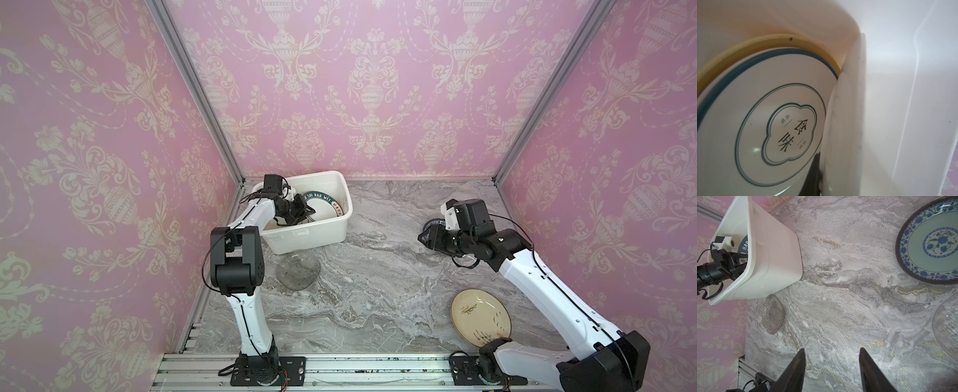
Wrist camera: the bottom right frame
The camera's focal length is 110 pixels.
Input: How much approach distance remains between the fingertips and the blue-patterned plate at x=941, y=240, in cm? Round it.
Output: 17
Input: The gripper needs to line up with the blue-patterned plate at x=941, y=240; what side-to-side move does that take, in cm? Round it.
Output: right 21
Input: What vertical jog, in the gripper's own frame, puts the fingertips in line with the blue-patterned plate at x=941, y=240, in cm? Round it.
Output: up 7
